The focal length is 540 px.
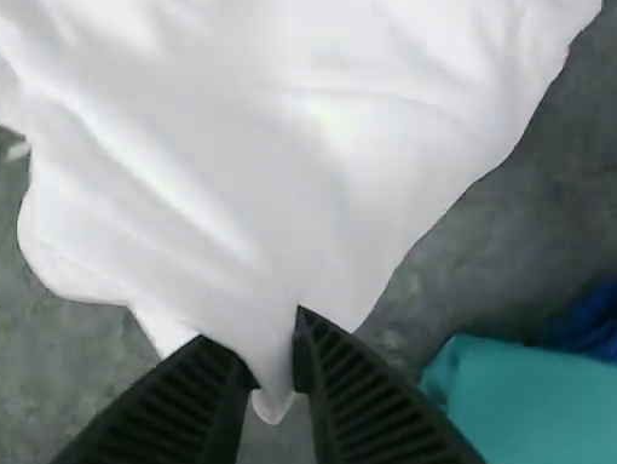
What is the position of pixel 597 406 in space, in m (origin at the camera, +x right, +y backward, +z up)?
(0.113, -0.212, -0.068)

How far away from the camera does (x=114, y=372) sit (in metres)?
0.246

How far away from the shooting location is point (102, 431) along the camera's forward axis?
3.41 inches

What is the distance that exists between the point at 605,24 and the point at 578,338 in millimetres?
125

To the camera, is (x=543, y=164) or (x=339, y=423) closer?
(x=339, y=423)

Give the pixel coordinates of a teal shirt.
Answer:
(529, 413)

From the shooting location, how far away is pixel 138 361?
0.245m

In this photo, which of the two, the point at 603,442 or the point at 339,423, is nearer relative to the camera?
the point at 339,423

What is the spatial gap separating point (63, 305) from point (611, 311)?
0.745 feet

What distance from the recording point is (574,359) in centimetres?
21.1

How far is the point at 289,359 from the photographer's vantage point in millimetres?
128

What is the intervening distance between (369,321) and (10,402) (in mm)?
165

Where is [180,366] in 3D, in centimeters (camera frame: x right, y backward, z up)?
(-2.4, -10.4, -2.5)

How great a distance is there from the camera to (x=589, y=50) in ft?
0.694

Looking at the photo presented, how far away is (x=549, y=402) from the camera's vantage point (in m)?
0.216

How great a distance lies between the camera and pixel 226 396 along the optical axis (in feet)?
0.329
